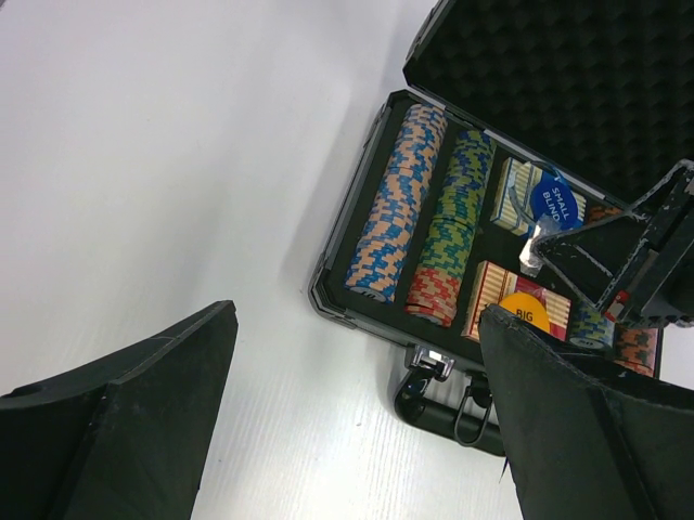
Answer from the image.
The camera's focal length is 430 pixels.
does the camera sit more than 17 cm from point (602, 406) nope
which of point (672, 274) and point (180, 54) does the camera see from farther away point (180, 54)
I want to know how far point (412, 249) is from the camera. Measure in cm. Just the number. 33.8
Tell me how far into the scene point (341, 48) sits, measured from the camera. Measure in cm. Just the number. 42.5
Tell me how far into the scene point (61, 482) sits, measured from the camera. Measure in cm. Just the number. 6.6
